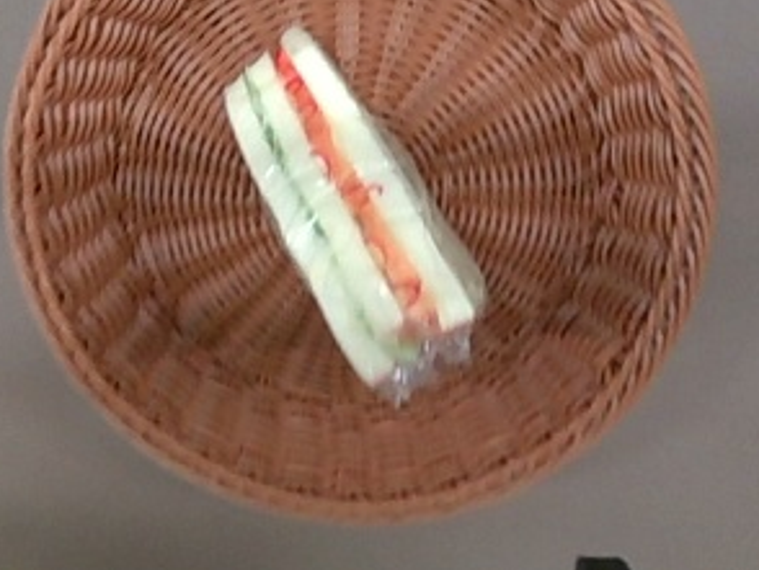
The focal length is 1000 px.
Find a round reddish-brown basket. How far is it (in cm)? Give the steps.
Position in the image: (122, 132)
Endpoints: (6, 174), (713, 174)
Span in the image = 713 − 6 = 707 px
Actual span ≈ 28.8 cm
Depth = focal length × actual span ÷ span in the image = 1000 × 28.8 ÷ 707 = 40.7 cm
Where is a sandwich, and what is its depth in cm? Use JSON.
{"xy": [357, 223], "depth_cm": 37.1}
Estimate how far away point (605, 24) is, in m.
0.400
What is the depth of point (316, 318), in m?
0.467
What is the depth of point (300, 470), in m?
0.462
